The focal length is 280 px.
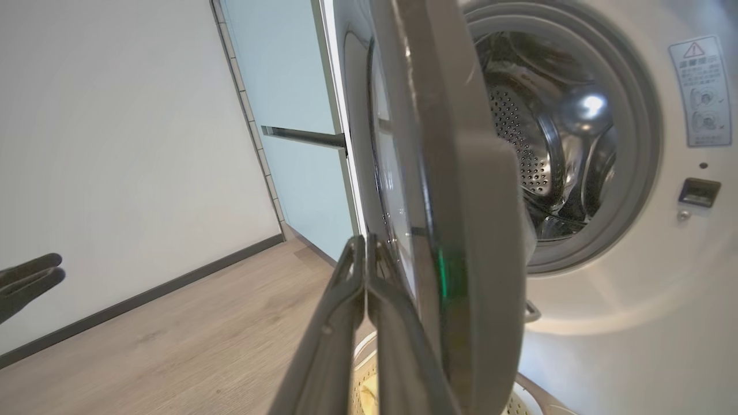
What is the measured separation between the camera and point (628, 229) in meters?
0.291

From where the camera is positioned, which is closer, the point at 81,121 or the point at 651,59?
the point at 651,59

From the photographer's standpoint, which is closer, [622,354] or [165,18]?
[622,354]

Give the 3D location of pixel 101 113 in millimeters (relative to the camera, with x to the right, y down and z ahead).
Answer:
(-851, -366, 888)

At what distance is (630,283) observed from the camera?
304mm

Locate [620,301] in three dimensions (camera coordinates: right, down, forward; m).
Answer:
(0.301, 0.088, 0.318)

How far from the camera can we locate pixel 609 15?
0.775 feet

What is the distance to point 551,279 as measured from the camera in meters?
0.385

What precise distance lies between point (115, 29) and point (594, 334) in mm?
1413

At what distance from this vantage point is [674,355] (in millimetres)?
277

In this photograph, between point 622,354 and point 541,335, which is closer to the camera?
point 622,354

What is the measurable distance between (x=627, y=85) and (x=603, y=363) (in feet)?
1.087

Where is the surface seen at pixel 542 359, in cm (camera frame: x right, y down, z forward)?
(28.0, 21.1, 43.4)

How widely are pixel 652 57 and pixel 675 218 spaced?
0.483 feet

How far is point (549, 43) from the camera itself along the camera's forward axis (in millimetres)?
295

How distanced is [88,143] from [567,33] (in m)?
1.259

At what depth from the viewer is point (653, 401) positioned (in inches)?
12.12

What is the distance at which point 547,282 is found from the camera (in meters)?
0.391

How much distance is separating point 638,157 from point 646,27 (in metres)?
0.112

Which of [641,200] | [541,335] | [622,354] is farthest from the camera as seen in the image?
[541,335]

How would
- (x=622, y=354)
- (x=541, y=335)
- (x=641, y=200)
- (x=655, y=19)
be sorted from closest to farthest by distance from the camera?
(x=655, y=19)
(x=641, y=200)
(x=622, y=354)
(x=541, y=335)

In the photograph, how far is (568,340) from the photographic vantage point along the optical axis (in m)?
0.387

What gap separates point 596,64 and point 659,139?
92mm
